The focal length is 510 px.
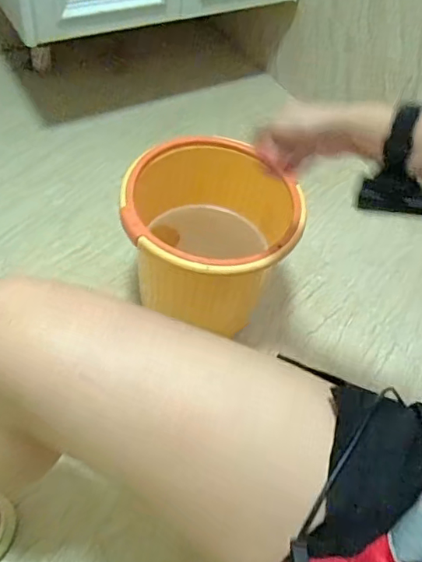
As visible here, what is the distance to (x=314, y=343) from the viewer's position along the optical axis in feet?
3.056

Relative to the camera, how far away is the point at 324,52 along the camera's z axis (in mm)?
1196

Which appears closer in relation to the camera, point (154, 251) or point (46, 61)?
point (154, 251)

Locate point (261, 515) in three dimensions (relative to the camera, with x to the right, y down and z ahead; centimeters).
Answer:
(3.7, 17.1, 39.7)

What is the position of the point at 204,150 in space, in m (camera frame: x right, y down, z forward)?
(-0.011, -0.210, 0.804)

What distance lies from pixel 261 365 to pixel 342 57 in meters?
0.997

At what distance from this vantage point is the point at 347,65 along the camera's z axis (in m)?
1.162

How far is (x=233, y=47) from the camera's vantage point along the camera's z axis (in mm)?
1196

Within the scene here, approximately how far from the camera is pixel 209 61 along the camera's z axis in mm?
1217

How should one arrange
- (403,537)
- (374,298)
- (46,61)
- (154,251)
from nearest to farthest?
(403,537), (154,251), (374,298), (46,61)

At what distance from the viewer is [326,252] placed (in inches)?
41.22

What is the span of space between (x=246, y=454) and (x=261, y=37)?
42.22 inches

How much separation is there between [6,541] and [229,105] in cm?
105.0

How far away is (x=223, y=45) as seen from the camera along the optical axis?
1174 mm

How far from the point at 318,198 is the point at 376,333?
312 mm

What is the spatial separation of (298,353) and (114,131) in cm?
69.5

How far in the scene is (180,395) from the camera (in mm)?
387

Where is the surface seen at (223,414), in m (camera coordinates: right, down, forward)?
(0.009, 0.097, 0.392)

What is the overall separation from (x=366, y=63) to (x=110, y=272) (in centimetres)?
76.4

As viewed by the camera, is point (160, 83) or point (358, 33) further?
point (160, 83)

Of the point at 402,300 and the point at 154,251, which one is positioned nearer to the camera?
the point at 154,251

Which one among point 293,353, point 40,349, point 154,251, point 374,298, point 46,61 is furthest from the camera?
point 46,61

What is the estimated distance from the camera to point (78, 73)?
3.955 ft
